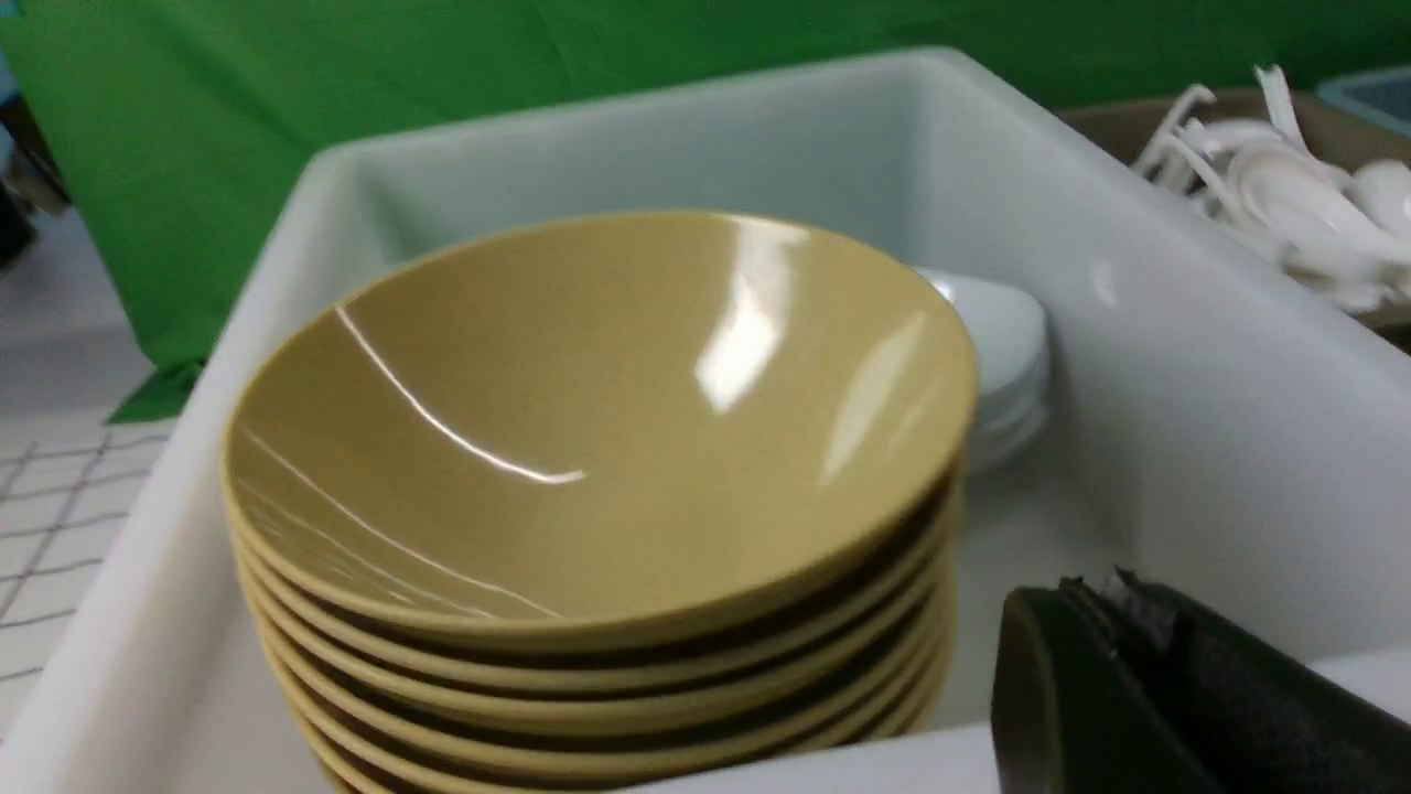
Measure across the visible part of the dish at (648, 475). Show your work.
True size ≈ 20.9 cm
Edges: (223, 479), (974, 389)
Size in pixels = √((974 − 223)² + (479 − 389)²) = 756 px
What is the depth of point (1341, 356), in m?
0.31
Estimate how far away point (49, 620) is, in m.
0.51
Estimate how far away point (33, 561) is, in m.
0.56
